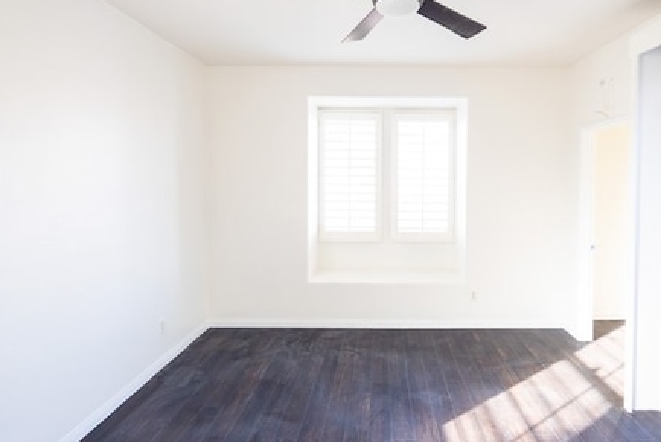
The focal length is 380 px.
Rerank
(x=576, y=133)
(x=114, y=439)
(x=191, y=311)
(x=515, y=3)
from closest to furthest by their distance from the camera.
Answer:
(x=515, y=3) < (x=114, y=439) < (x=576, y=133) < (x=191, y=311)

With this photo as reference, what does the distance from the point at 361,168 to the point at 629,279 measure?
106 inches

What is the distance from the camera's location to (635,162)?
2101 millimetres

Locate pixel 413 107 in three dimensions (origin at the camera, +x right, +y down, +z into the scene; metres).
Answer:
(0.95, -1.28, 4.02)

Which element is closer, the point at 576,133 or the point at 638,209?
the point at 638,209

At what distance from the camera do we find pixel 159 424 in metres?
2.64

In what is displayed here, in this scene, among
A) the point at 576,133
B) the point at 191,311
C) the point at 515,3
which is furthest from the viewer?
the point at 191,311

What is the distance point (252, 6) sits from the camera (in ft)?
7.70

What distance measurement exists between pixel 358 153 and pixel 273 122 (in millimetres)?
974

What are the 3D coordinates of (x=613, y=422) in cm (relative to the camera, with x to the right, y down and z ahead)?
(178, 125, 225)

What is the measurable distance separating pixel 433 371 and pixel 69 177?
9.05ft

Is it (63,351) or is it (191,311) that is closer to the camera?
(63,351)

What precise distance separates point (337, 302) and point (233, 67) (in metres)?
2.56

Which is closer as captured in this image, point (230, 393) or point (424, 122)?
point (230, 393)

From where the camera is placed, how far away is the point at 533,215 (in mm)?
3515

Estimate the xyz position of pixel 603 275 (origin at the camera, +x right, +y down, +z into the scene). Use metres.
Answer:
(2.92, 0.57, 3.69)

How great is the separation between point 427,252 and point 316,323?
1.44 m

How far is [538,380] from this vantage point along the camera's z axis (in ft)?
9.09

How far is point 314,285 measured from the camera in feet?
13.0

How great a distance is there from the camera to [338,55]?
10.7 feet

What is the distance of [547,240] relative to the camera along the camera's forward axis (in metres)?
3.51

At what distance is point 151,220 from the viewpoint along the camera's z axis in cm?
310

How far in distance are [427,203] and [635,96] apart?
2305 mm
